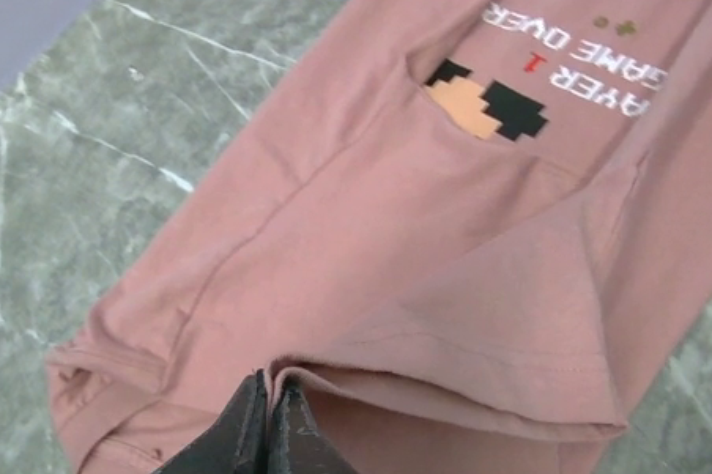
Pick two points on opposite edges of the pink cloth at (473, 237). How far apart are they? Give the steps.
Actual size ≈ 26.7 cm
Opposite edges: (285, 79), (648, 384)
Apparent size = √((648 − 285)² + (384 − 79)²) = 474 px
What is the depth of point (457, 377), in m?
0.19
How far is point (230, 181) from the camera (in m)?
0.37
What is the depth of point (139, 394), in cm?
33.9
